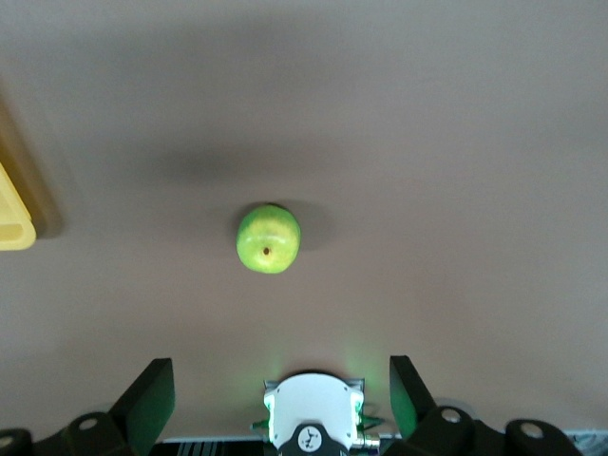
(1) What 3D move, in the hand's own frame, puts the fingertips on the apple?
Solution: Left: 0.029 m, up: 0.029 m, forward: 0.263 m
